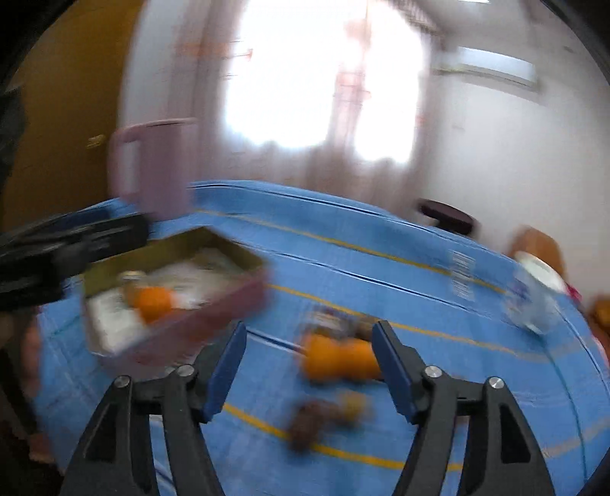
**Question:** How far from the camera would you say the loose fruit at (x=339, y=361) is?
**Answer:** Estimated at 17.5 centimetres.

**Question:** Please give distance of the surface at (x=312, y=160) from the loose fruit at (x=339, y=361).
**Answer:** Best guess: 142.3 centimetres.

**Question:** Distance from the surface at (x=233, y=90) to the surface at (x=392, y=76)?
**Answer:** ~135.7 centimetres

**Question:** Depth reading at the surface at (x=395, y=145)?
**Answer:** That's 180.2 centimetres.

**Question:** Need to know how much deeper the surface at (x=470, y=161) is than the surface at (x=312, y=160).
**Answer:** The gap is 39.6 centimetres.

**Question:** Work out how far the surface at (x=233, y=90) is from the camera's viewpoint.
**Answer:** Close to 86.8 centimetres.

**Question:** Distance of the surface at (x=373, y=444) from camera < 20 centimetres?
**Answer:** Yes

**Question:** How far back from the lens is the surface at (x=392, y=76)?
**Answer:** About 136.8 centimetres from the camera.

